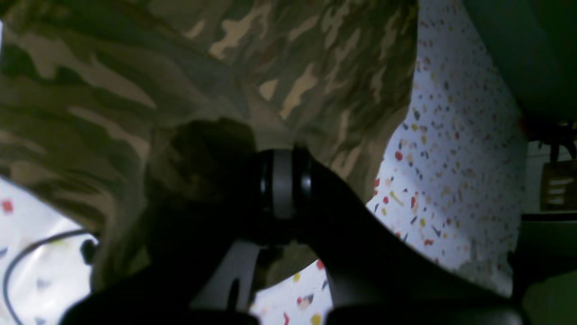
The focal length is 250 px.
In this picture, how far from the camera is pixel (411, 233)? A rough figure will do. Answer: 0.32 meters.
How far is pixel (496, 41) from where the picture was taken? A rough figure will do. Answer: 0.53 meters.
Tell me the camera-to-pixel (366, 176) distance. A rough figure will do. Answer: 0.27 meters.
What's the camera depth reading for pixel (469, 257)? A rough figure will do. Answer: 0.39 meters.
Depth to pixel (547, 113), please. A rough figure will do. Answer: 0.59 meters.
